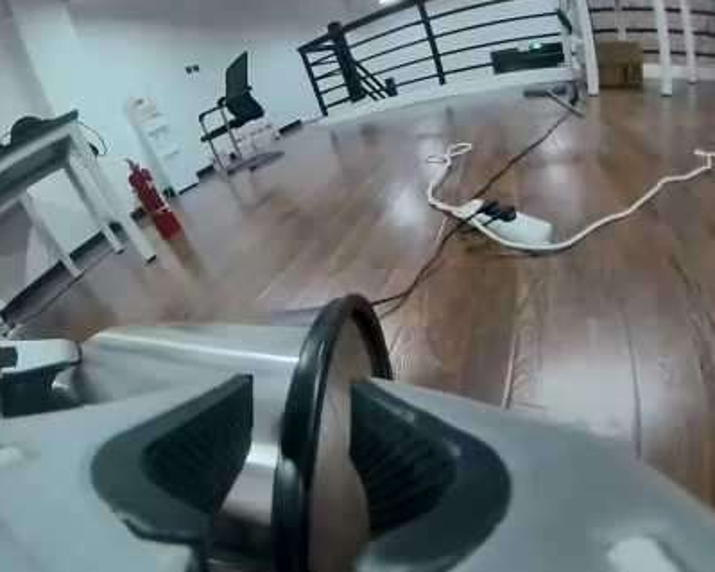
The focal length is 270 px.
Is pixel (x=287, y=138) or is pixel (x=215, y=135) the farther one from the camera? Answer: pixel (x=287, y=138)
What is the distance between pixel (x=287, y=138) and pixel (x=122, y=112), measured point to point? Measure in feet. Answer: 6.4
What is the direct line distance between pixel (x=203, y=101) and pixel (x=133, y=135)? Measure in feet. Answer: 3.6
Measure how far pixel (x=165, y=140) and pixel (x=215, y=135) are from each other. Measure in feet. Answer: 2.7
